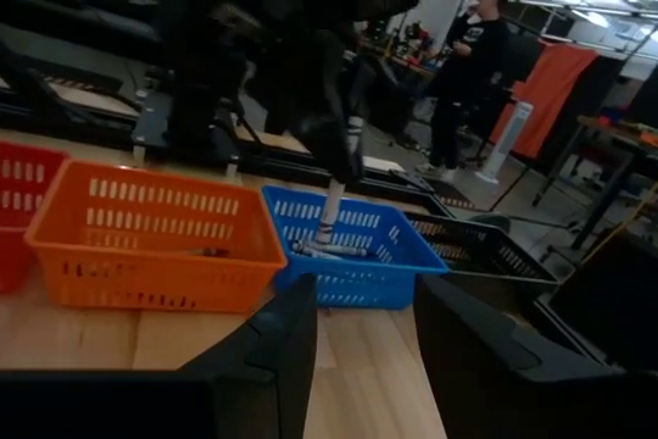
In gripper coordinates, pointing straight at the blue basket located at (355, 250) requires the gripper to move down.
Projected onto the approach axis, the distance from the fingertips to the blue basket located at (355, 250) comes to 28.8 cm.
